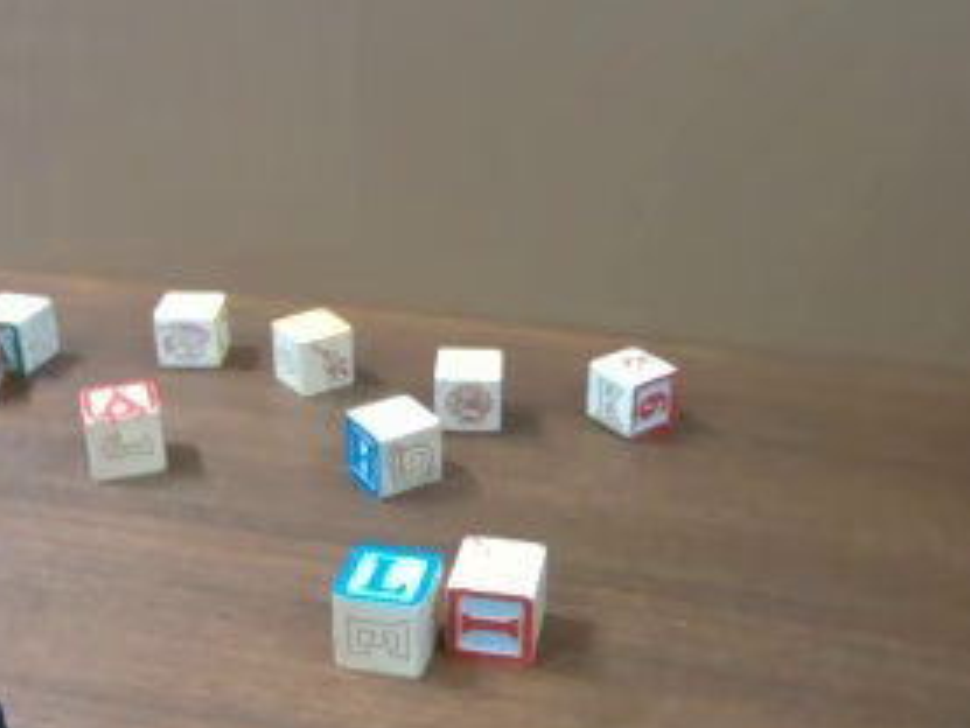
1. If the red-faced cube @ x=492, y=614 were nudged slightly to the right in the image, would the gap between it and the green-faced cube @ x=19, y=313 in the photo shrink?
no
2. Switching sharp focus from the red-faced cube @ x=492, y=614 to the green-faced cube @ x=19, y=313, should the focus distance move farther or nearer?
farther
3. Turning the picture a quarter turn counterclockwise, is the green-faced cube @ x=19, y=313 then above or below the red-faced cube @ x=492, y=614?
below
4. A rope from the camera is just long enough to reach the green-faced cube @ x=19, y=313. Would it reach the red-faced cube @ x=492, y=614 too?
yes
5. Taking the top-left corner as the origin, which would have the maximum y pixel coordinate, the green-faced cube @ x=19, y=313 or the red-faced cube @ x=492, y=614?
the red-faced cube
